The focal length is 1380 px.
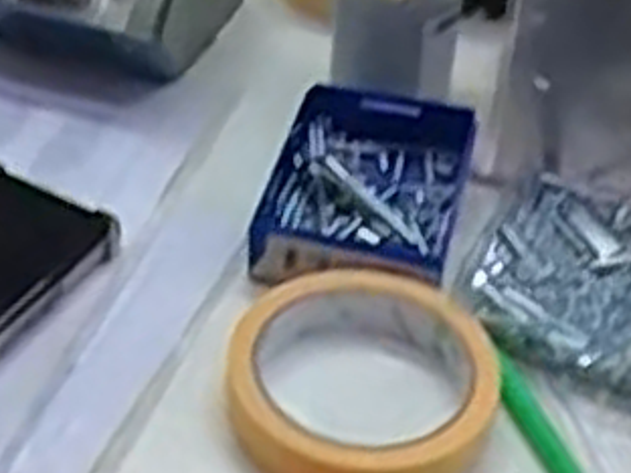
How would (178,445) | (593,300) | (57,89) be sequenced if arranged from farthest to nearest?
(57,89) → (593,300) → (178,445)

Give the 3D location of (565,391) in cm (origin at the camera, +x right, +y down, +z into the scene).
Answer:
(9.3, 5.7, 53.2)

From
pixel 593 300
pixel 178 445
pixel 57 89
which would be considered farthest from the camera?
pixel 57 89

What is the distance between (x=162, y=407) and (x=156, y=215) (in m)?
0.119

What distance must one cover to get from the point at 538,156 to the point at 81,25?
9.06 inches

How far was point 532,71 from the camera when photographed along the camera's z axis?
0.599 m

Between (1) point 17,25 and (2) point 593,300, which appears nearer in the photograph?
(2) point 593,300

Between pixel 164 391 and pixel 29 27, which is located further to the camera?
pixel 29 27

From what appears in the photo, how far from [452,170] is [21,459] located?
0.237m

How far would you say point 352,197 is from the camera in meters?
0.597

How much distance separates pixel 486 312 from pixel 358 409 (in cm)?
6.1

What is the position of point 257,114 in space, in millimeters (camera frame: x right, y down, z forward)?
(-27, -57, 647)

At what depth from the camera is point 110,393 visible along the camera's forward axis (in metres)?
0.520

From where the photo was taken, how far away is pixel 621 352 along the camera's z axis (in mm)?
533

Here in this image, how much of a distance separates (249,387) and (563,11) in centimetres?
20.9

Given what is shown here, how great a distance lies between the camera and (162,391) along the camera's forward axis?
0.520 m

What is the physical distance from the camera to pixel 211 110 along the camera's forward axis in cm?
67.1

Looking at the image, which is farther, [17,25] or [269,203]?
[17,25]

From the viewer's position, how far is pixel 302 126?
2.074 feet

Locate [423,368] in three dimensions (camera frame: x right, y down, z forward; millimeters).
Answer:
(41, 51, 547)

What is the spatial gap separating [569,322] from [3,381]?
0.711ft

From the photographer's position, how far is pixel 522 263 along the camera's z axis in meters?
0.568

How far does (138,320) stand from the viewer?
0.551 m
